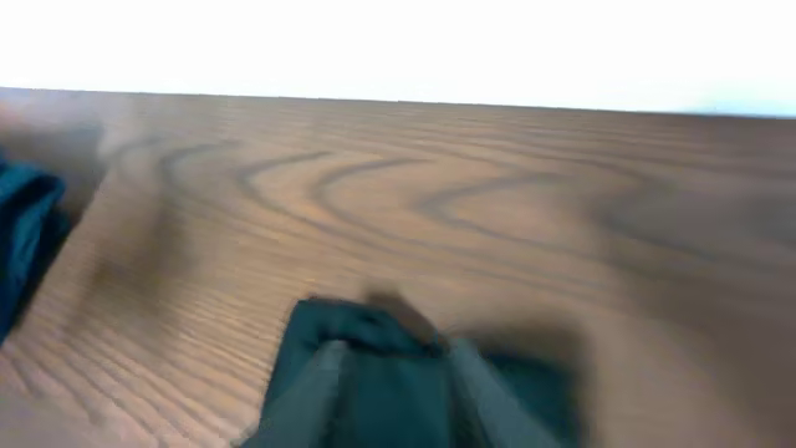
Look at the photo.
Sideways and up-down adjustment to point the claw at the dark fabric near 399,410 (centimeters)? Just the number. Count right and down as positive.
[+0, +15]

In this picture, how far from the camera is the dark fabric near 399,410 (centimeters)? Just the number.
27

